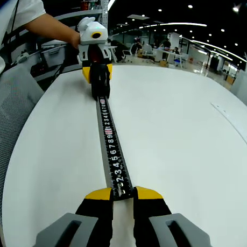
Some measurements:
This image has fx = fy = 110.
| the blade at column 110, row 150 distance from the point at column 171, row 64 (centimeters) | 492 |
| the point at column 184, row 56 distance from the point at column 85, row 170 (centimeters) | 600 |
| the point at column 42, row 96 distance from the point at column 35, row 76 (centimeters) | 99 |
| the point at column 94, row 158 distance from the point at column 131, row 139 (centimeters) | 7 |
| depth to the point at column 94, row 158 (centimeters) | 15 |
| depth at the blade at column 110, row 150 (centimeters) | 15 |
